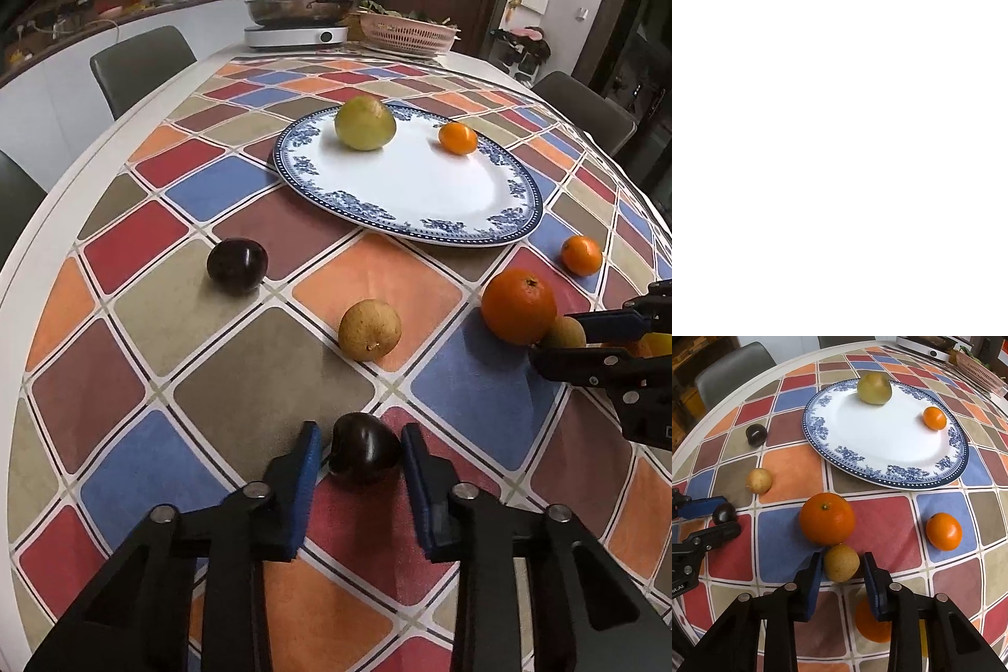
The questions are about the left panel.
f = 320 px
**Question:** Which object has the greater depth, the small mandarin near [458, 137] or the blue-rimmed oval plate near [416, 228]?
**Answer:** the small mandarin

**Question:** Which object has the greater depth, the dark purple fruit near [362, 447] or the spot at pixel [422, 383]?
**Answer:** the spot at pixel [422, 383]

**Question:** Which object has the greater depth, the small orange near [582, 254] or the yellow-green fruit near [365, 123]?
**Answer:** the yellow-green fruit

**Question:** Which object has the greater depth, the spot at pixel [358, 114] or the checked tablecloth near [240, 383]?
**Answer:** the spot at pixel [358, 114]

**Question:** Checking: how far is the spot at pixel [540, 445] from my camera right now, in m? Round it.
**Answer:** approx. 0.13 metres

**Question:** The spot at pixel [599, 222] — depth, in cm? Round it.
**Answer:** approx. 23 centimetres

